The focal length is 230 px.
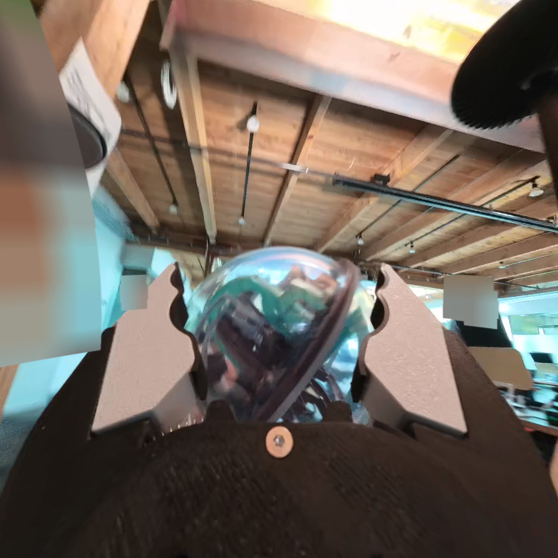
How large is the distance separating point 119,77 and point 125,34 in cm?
17.9

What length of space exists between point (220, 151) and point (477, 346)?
2850 millimetres

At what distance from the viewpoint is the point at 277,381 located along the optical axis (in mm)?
116

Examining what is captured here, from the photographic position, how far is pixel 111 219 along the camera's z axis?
165.29 inches

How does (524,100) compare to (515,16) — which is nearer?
(515,16)

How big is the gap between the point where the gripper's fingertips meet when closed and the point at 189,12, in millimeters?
1737

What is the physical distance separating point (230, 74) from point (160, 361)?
2.934m

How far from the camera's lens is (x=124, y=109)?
2.662 m

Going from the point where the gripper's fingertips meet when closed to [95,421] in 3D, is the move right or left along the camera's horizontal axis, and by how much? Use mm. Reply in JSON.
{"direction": "left", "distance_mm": 44}

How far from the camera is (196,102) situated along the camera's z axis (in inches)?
89.50

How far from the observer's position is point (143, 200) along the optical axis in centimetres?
433.8

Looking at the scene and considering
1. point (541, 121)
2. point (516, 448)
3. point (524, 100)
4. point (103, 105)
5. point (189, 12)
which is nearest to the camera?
point (516, 448)

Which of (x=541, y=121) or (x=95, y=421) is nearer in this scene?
(x=95, y=421)

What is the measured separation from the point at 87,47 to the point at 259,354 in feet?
3.929

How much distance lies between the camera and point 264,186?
379.6cm

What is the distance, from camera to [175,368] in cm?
6.9

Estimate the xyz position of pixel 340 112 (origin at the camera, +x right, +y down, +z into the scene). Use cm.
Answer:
(65.2, -175.3, 247.1)

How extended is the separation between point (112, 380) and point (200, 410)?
0.066 meters

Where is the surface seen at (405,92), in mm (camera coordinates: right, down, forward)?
(725, -1069, 1344)

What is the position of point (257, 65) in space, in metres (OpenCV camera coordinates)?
(-0.107, -1.072, 1.176)

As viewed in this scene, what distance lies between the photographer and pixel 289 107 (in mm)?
2475

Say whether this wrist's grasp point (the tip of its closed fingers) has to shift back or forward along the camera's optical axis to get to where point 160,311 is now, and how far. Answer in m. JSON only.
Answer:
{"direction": "back", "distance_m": 0.063}

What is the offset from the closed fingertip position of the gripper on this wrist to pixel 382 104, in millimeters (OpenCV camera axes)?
(565, -938, 1125)

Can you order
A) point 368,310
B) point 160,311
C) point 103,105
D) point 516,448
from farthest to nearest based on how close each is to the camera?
1. point 103,105
2. point 368,310
3. point 160,311
4. point 516,448

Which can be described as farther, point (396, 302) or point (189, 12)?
point (189, 12)

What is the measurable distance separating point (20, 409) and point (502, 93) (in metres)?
4.840

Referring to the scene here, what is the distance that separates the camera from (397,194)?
9.741ft
